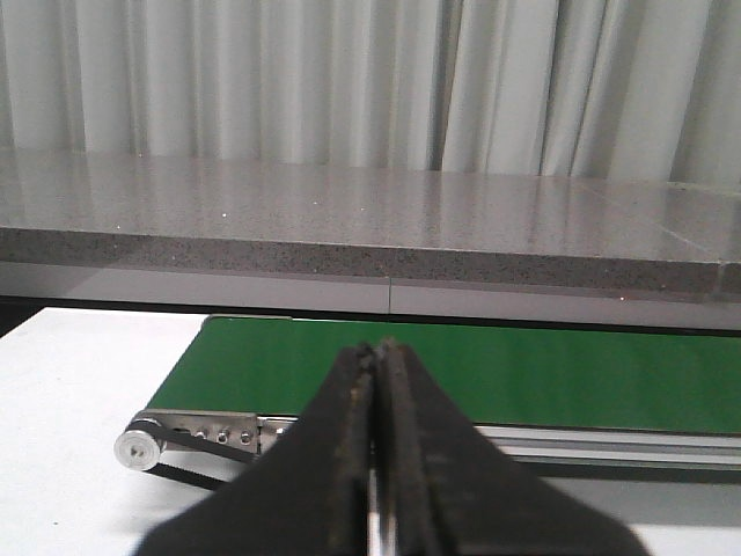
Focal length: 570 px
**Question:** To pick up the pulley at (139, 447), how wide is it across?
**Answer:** 2.8cm.

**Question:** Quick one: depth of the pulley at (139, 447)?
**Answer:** 34.5cm.

